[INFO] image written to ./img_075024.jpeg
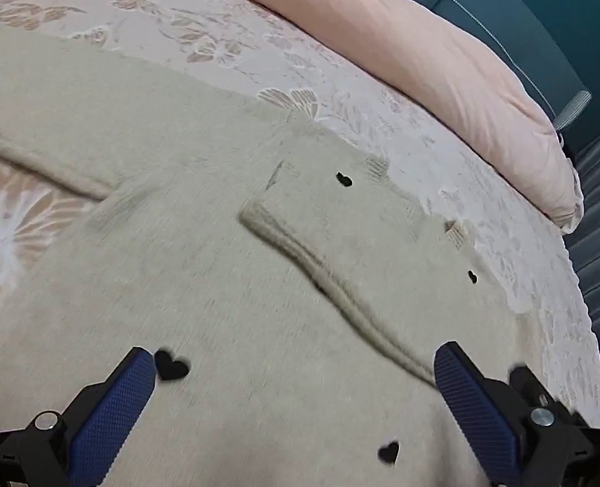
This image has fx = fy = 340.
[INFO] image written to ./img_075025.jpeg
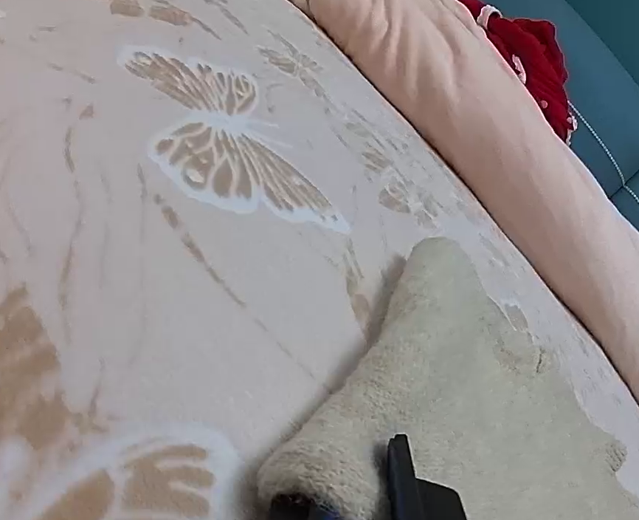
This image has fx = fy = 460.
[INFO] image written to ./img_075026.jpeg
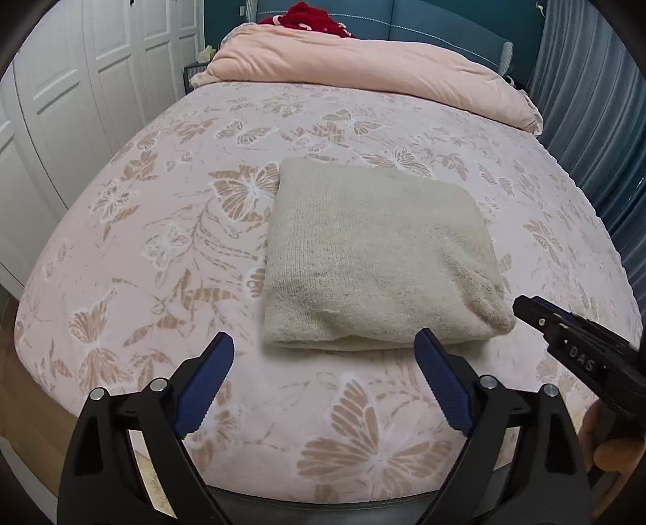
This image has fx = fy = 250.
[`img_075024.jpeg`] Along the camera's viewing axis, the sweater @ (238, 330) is 20 cm out.
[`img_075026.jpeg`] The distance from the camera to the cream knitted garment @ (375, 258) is 21 cm.
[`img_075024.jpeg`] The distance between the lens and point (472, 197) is 61 cm.
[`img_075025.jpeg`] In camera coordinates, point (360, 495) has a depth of 9 cm.
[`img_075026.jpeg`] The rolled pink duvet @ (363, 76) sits 71 cm from the camera.
